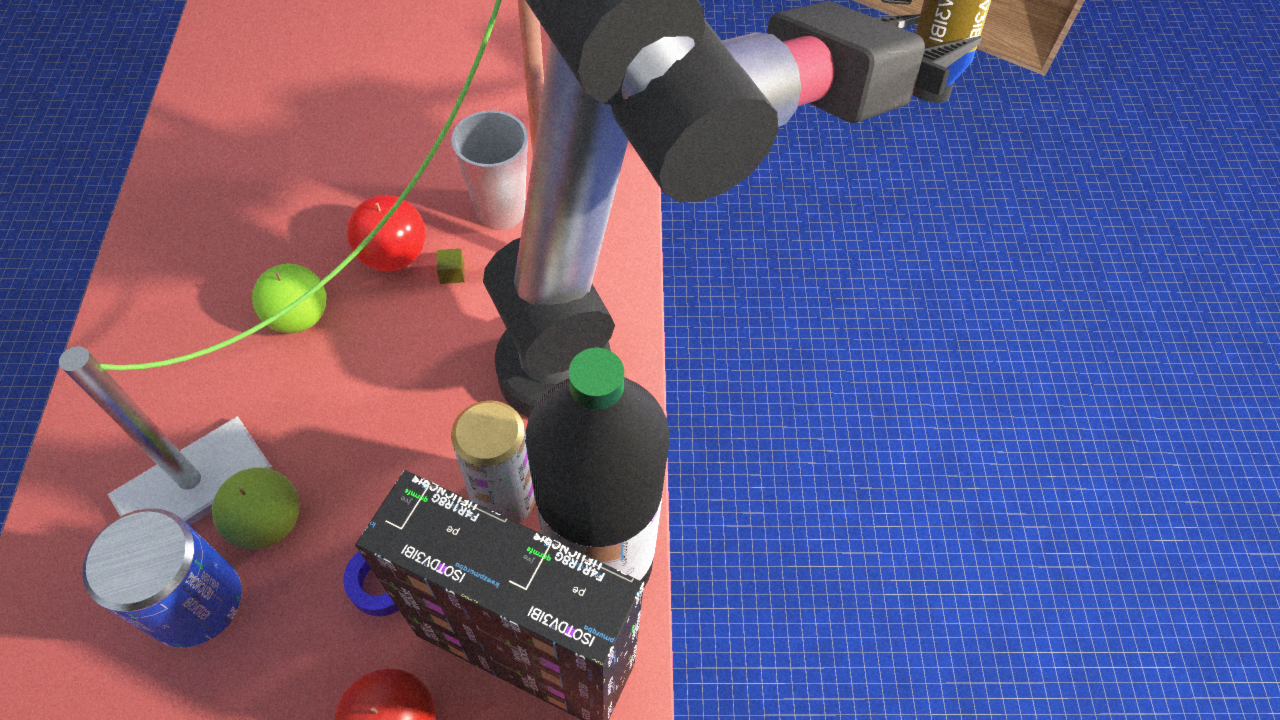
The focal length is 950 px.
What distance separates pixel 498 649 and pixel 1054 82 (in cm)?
198.3

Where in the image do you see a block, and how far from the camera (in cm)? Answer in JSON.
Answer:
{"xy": [450, 266], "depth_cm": 89.2}

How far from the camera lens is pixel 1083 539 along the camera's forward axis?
1572 millimetres

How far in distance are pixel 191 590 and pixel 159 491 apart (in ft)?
0.48

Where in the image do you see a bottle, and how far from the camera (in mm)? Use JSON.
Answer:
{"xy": [600, 463], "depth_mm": 539}

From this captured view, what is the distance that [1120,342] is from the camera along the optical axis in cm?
177.2

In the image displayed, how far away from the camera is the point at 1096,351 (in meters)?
1.76

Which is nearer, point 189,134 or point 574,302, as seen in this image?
point 574,302

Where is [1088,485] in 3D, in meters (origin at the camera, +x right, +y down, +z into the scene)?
(0.769, 0.215, 1.622)

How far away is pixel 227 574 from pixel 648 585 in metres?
0.33

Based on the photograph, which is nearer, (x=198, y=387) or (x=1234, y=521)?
(x=198, y=387)

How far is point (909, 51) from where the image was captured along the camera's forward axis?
613mm

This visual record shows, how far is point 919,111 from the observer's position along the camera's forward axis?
205.9cm

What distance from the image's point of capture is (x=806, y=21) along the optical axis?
625 mm

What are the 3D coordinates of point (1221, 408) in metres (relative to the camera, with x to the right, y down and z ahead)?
(1.050, 0.088, 1.707)

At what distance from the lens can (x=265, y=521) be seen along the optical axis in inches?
28.82

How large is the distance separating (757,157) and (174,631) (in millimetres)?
535

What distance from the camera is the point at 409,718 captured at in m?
0.65

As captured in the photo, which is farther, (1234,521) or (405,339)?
(1234,521)
